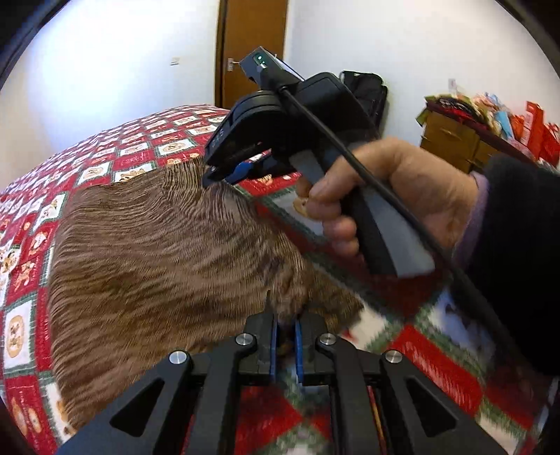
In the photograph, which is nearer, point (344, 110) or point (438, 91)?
point (344, 110)

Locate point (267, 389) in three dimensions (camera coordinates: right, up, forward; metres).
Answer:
(-0.009, -0.086, 0.104)

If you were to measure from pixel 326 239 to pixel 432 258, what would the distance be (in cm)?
10.6

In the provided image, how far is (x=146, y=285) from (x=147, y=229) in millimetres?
64

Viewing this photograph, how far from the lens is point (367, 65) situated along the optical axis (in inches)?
51.81

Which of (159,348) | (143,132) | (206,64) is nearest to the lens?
(159,348)

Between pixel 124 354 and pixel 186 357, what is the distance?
0.218 ft

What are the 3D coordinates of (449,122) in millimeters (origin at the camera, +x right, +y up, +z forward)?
(856, 608, 726)

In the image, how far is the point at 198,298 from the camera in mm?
121

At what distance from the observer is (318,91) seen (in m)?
0.098

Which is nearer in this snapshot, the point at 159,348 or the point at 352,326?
the point at 159,348

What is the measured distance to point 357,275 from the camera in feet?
0.539

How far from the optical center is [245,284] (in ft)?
0.416

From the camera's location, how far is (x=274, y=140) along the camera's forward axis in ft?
0.405

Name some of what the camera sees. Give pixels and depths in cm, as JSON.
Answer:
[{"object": "brown knit garment", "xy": [158, 252], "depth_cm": 14.3}, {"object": "bed", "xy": [147, 144], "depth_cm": 42.6}]

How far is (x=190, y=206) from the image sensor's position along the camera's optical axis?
0.597ft

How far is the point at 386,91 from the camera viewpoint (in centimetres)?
129.3
